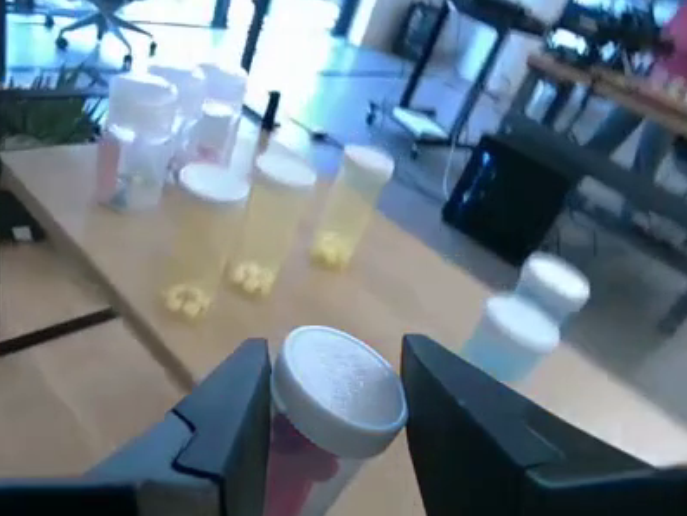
Need depth of the spot at (566, 146) from the camera. Roughly is fine. Don't use digits.
Two thousand four hundred eighty-two millimetres

Range to the spot at (77, 153)? Roughly is fine. Don't use digits.
Three hundred seven millimetres

Say which is nearer to the lens: the spot at (381, 290) or the spot at (381, 113).
The spot at (381, 290)

camera to the spot at (99, 199) distance pls
Roughly is fine. Don't use digits.
Two hundred seventy-seven millimetres

Which sits in front relative to the camera, the spot at (521, 482) or the spot at (679, 151)?
The spot at (521, 482)

